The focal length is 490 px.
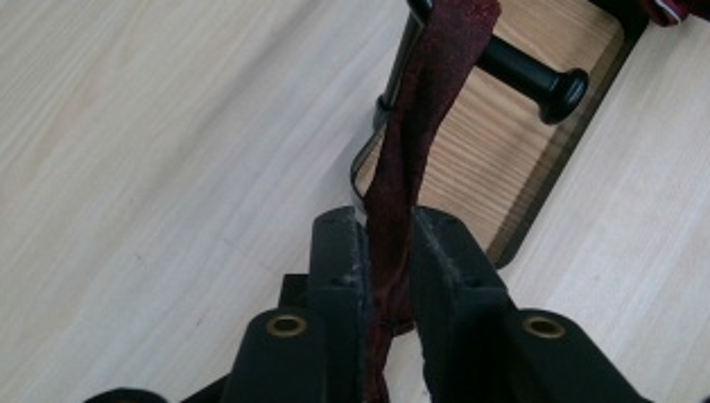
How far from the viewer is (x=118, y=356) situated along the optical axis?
0.265 metres

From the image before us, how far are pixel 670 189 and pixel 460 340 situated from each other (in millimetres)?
286

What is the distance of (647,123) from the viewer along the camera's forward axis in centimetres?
31.4

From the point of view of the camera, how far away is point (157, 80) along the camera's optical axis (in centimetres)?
30.9

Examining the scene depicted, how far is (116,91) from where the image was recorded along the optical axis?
0.306 meters

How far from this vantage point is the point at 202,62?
1.027 ft

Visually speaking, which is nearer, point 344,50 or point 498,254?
point 498,254

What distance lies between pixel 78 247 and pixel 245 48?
159 mm

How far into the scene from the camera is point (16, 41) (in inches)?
12.31

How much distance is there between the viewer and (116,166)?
29.3 centimetres

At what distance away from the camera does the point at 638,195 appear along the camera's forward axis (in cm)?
30.1

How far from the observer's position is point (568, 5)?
32.1 centimetres

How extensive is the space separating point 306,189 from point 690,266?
0.759ft

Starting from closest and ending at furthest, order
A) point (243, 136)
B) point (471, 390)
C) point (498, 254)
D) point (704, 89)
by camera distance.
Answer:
1. point (471, 390)
2. point (498, 254)
3. point (243, 136)
4. point (704, 89)

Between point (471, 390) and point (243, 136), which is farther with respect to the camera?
point (243, 136)

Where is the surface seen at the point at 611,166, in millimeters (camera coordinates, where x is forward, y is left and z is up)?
(305, -157, 21)

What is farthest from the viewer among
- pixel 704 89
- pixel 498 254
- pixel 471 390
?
pixel 704 89

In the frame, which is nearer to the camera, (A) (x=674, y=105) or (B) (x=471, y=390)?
(B) (x=471, y=390)

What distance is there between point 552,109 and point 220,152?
227 millimetres

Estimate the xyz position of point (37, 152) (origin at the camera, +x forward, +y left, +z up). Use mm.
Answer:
(294, 194, 30)

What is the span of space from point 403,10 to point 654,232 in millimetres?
208

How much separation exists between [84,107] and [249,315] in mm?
167

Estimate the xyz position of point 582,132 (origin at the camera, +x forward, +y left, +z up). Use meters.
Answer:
(0.304, -0.138, 0.042)
